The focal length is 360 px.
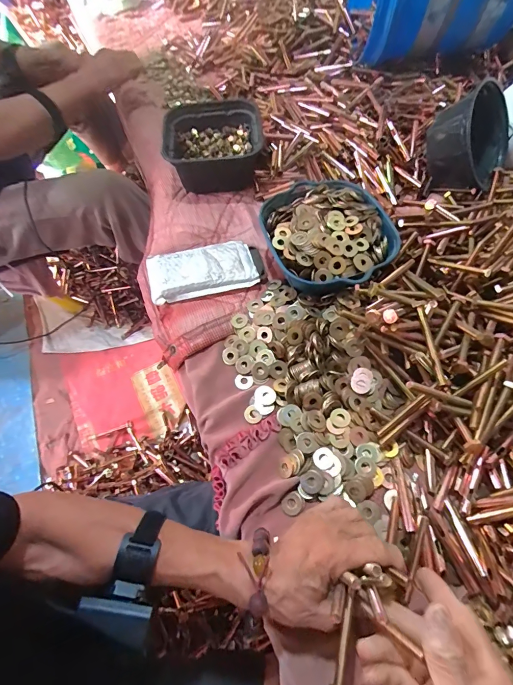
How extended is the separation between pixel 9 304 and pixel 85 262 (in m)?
0.306

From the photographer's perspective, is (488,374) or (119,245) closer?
(488,374)

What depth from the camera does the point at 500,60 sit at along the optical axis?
0.765 m

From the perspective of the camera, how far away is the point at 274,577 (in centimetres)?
32.5

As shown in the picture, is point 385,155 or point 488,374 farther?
point 385,155

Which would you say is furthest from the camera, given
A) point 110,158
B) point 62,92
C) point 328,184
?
point 110,158

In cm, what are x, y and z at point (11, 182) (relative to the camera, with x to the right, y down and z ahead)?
(-47.8, -31.2, 69.6)

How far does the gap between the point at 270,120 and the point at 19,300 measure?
3.044 ft

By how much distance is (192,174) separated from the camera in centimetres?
63.8

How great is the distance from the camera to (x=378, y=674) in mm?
272

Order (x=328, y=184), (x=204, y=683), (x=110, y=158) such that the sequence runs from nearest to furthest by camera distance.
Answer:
(x=204, y=683), (x=328, y=184), (x=110, y=158)

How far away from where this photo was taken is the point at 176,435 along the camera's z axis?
2.929 ft

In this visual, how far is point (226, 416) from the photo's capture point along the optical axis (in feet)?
1.545

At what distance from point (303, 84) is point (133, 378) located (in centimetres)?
82.9

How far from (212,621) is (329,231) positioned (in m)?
0.697

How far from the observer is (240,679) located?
46.7 centimetres

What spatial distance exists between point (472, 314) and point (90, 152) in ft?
3.961

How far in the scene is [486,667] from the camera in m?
0.245

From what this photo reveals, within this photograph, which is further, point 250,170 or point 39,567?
point 250,170

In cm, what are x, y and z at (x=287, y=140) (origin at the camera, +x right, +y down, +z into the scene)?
(6.1, -39.5, 69.6)

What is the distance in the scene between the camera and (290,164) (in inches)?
26.66

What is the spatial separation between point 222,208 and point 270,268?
15.0 cm

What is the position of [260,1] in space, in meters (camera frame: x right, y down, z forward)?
(0.012, -0.909, 0.949)
